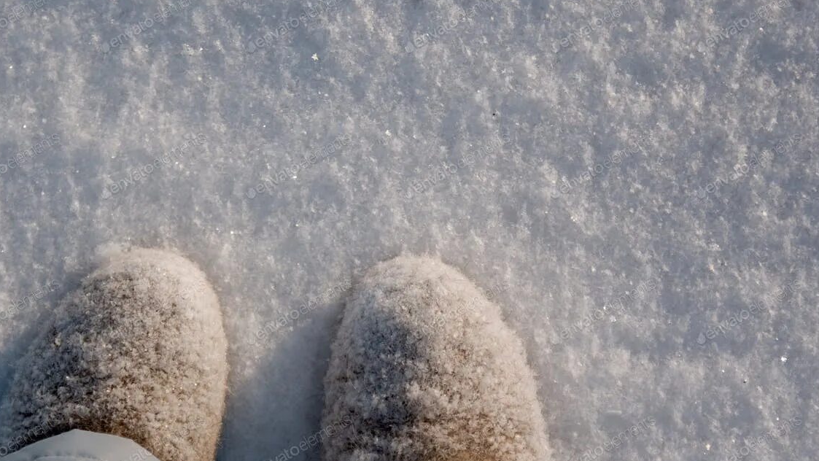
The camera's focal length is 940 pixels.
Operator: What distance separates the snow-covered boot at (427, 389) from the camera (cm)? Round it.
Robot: Estimated at 48 centimetres.
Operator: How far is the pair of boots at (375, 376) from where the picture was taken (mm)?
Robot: Approximately 480 millimetres.
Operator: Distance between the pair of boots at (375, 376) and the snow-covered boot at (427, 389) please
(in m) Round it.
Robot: It's about 0.03 metres.
